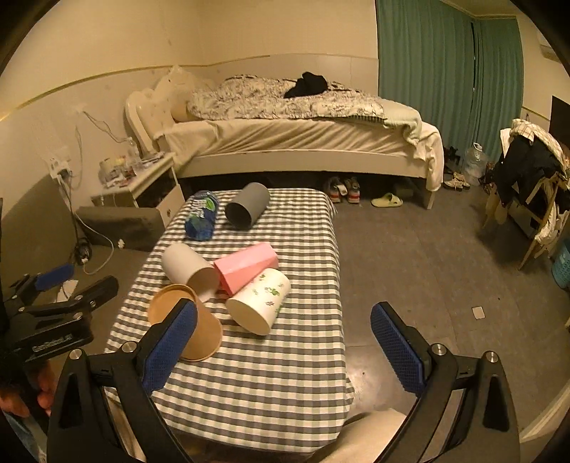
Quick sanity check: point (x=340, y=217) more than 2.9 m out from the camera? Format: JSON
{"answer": false}
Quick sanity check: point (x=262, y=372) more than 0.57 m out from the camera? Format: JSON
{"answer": false}
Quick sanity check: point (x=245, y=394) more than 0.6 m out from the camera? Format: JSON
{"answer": false}
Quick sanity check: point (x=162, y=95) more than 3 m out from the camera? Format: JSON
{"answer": false}
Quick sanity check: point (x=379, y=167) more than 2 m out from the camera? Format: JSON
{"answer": false}
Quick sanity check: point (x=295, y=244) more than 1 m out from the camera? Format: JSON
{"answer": false}
